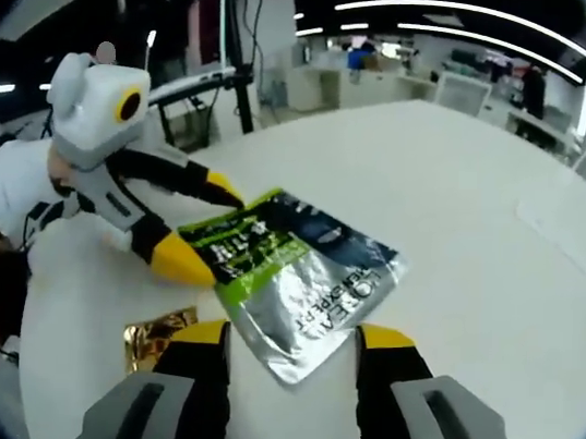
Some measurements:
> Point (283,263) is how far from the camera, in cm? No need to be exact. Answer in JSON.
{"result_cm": 17}
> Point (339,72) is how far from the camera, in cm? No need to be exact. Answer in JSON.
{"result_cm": 222}
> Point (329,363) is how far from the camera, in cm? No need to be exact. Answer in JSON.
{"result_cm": 11}
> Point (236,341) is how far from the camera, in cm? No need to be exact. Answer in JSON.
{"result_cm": 12}
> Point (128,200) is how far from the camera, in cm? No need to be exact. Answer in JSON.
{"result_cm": 13}
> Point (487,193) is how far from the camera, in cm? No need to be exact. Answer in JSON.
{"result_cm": 22}
